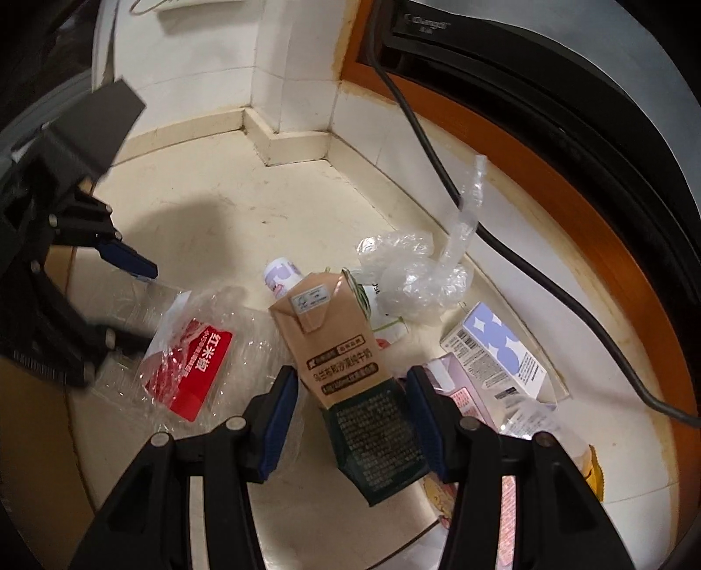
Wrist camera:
Between the spot at pixel (422, 497) and the spot at pixel (266, 98), the nearer to the camera turns out to be the spot at pixel (422, 497).
The 3D distance between the spot at pixel (202, 191) and the spot at pixel (558, 248) comes to 33 cm.
Along the camera's viewing axis, the red printed packet located at (193, 373) is 13 cm out.
Comparing the spot at pixel (405, 502) and the spot at pixel (202, 191), the smaller distance from the camera belongs to the spot at pixel (405, 502).
From the lens, the spot at pixel (558, 248) is about 13 cm away.
The z-distance from the camera to the spot at pixel (132, 311) is 15 cm.
